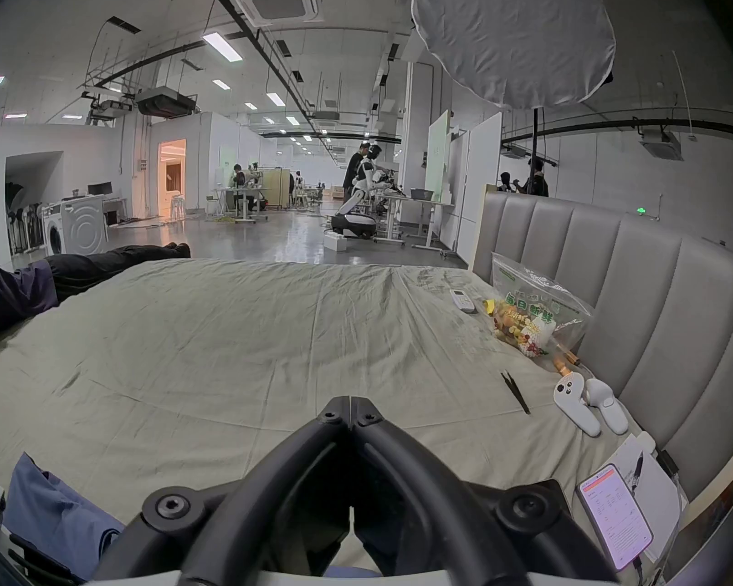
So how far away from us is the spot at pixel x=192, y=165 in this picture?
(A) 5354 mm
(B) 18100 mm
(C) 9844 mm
(A)
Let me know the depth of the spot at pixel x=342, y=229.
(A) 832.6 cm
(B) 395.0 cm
(B)
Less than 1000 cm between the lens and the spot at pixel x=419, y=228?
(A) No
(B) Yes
(B)
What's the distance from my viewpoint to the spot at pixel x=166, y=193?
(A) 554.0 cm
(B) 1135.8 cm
(A)
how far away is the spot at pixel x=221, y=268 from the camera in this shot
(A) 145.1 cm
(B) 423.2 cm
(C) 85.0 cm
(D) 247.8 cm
(C)
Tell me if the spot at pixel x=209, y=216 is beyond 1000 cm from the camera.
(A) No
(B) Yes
(A)
